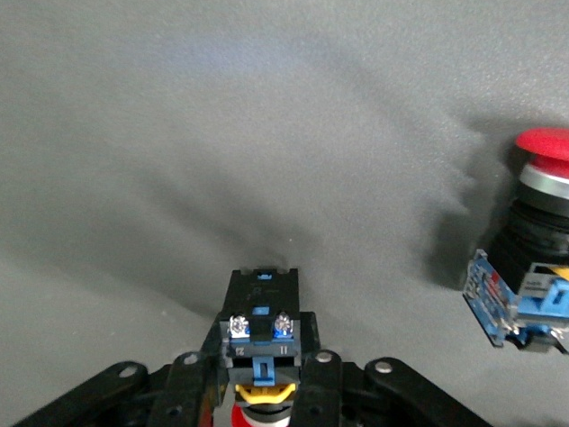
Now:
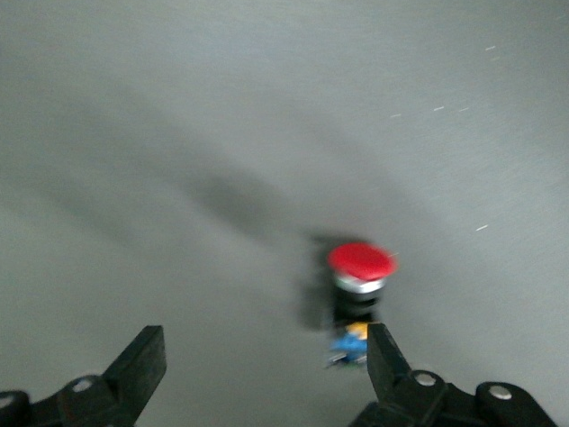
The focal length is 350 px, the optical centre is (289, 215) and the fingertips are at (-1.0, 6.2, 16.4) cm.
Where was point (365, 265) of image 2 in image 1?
out of view
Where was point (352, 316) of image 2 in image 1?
[552, 256]
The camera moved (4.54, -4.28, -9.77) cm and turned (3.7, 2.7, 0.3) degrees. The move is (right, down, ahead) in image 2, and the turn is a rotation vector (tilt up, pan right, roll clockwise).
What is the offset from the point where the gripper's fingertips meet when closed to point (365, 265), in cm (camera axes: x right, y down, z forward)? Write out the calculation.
Match in image 1: out of view, so can't triangulate
Estimated depth ≈ 21.1 cm
Right of the camera = (x − centre x) × depth ÷ focal length = (365 − 289) × 21.1 ÷ 350 = 4.6 cm
Down from the camera = (y − centre y) × depth ÷ focal length = (265 − 215) × 21.1 ÷ 350 = 3.0 cm
Offset = (right, down, depth) − fingertips = (4.6, 3.0, 21.1) − (-1.0, 6.2, 16.4) = (5.6, -3.2, 4.7) cm
Between the fingers? no
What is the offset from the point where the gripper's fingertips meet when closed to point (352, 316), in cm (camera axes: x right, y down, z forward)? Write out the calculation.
Match in image 1: (552, 256)
Lens distortion: small
Without the rotation = (552, 256) rotated by (-3.7, -2.7, -0.3) degrees = (530, 276)
Parallax in x = 530 − 352 = 178 px
Pixels from centre = 530 − 289 = 241 px
Depth = (focal length × move right − pixels from centre × move ahead) ÷ parallax = (350 × 4.54 − 241 × (-9.77)) ÷ 178 = (1589 − (-2354.57)) ÷ 178 = 3943.57 ÷ 178 = 22.2 cm
Right of the camera = (x − centre x) × depth ÷ focal length = (352 − 289) × 22.2 ÷ 350 = 4.0 cm
Down from the camera = (y − centre y) × depth ÷ focal length = (316 − 215) × 22.2 ÷ 350 = 6.4 cm
Offset = (right, down, depth) − fingertips = (4.0, 6.4, 22.2) − (-1.0, 6.2, 16.4) = (5.0, 0.2, 5.8) cm
Between the fingers? no
